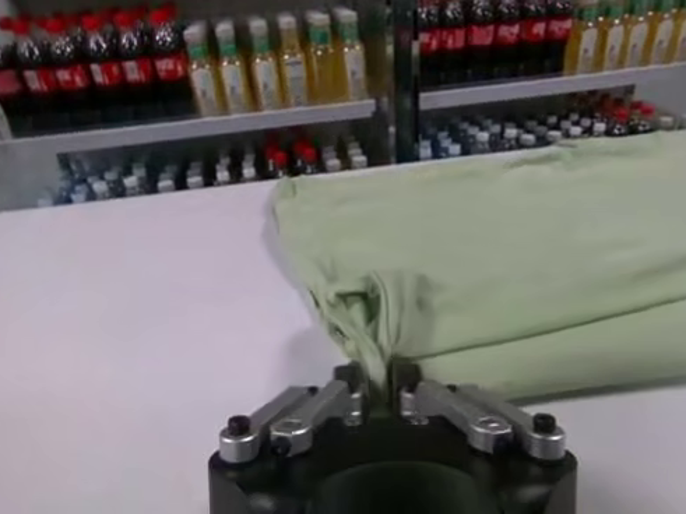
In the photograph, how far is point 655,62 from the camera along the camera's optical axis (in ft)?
4.029

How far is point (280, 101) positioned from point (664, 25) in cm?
102.8

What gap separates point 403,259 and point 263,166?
96.9cm

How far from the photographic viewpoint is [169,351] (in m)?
0.278

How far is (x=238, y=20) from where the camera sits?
3.671ft

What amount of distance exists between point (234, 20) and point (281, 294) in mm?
1027

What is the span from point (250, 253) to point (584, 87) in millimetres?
1186

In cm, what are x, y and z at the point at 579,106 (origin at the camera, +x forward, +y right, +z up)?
(142.8, 74.5, 47.3)

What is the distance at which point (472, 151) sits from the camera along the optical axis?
1.265 metres

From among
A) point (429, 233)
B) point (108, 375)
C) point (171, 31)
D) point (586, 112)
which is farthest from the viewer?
point (586, 112)

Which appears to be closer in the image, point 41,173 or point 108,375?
point 108,375

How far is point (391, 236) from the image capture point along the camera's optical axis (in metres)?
0.367

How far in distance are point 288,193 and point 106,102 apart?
855 mm

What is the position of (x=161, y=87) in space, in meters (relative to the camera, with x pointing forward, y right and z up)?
(1.060, -0.419, 0.391)

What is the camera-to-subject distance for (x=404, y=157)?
1.128 metres

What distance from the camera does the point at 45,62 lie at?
0.999 meters

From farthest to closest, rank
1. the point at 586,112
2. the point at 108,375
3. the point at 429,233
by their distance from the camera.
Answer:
the point at 586,112 → the point at 429,233 → the point at 108,375

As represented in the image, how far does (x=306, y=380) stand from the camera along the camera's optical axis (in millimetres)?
252

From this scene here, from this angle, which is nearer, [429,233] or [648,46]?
[429,233]

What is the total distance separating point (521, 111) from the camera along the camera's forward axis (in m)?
1.450

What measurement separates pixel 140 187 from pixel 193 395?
41.66 inches

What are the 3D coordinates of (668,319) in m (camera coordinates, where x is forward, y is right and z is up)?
(0.272, 0.197, -0.038)

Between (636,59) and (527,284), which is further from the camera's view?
(636,59)
